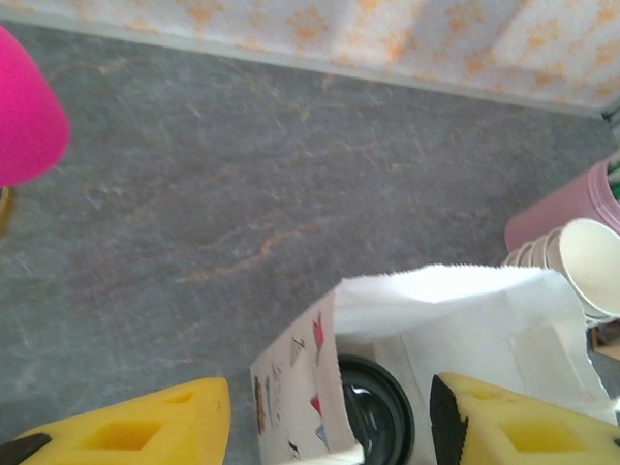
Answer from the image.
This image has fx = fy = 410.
[request] How far is the white paper bag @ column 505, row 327 from where the fingertips are (centimetres)? Just the number.
[reply] 17.6
[request] After a 20 centimeters push forward along its pointing axis, is the end effector still shy of the black lid? (Y/N)
[reply] N
[request] distance left right from fingers to the black lid (centimetres)? Just the number. Use signs: + is left.
[reply] -3.3
